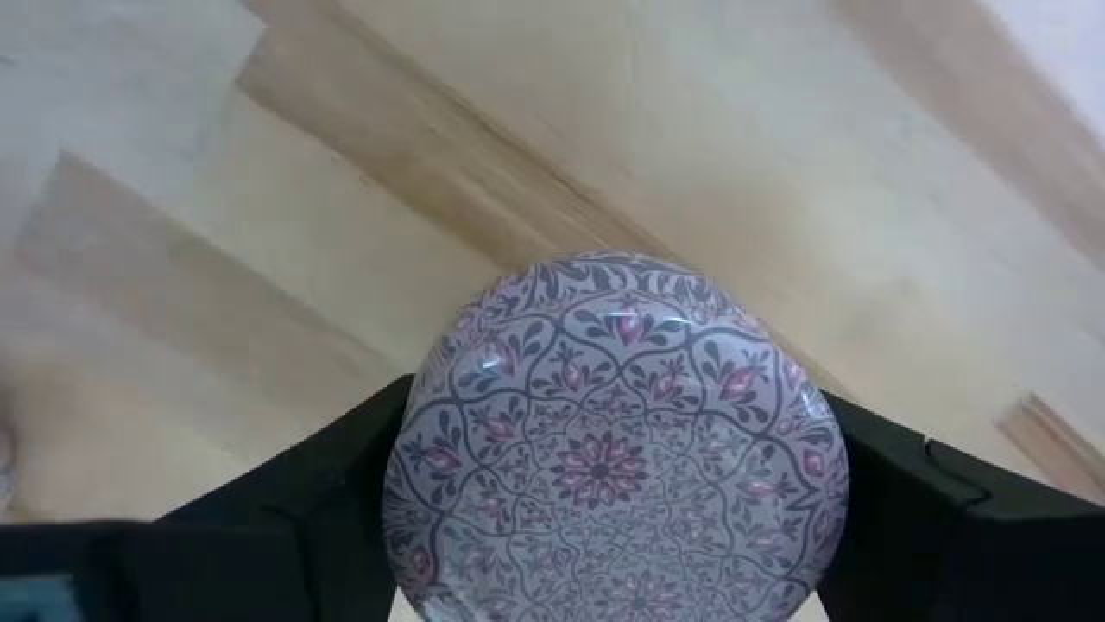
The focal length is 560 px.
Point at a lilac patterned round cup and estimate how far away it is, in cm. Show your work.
Position in the image: (615, 491)
Edges: (399, 437), (839, 437)
Size in the image = 839 - 399 = 440 px
Real size ~ 5.6 cm
Distance from the camera = focal length * real size / size in the image = 560 * 5.6 / 440 = 7.1 cm
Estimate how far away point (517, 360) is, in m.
0.067
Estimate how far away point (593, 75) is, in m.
0.109
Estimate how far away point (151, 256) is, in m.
0.118
